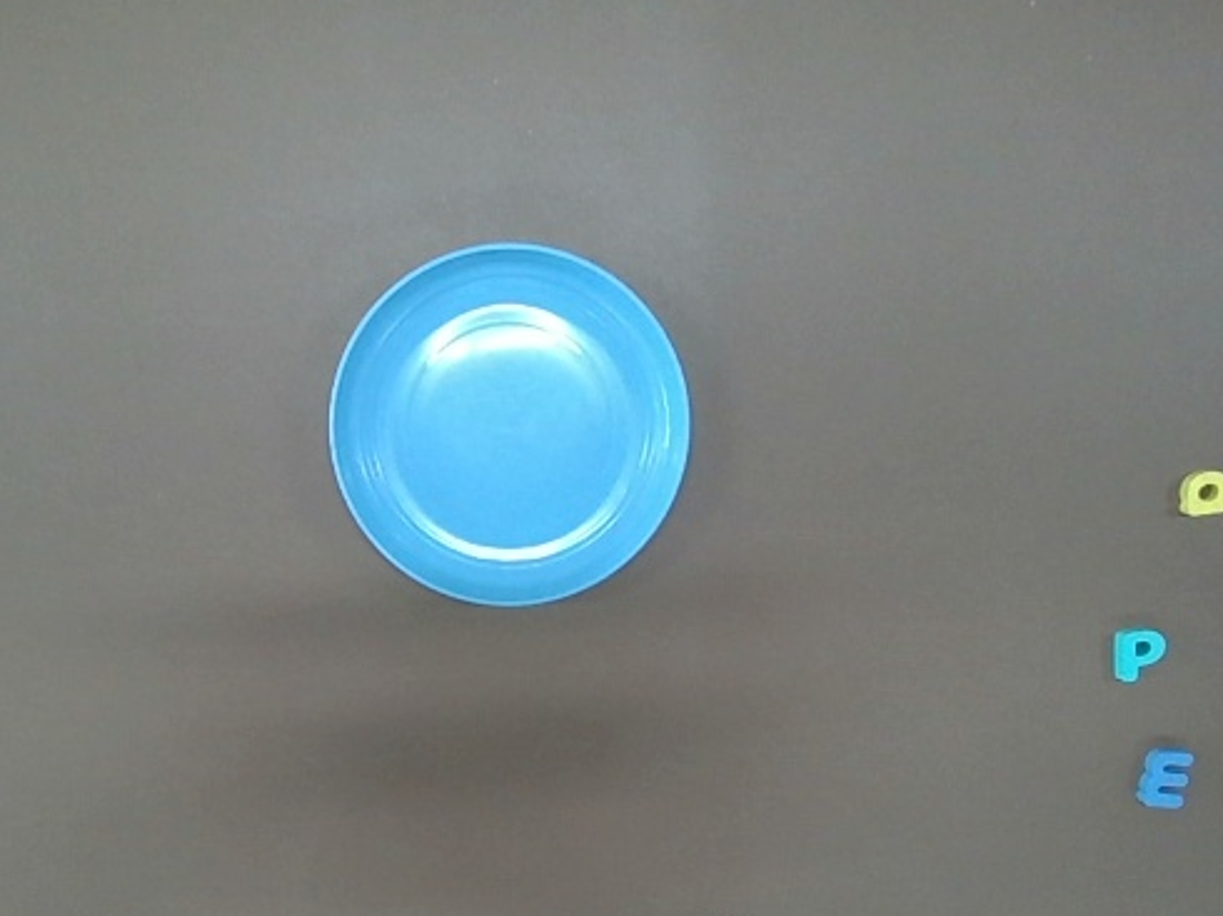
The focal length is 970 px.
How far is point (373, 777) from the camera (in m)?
0.595
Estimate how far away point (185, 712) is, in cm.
58.7
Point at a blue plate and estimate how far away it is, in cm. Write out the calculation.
Position in the image: (507, 393)
Endpoints: (509, 245), (509, 605)
Apparent size = 605 - 245 = 360 px
True size ≈ 19.6 cm
Depth = focal length · true size / apparent size = 970 · 19.6 / 360 = 52.8 cm
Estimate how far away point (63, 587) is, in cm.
57.2
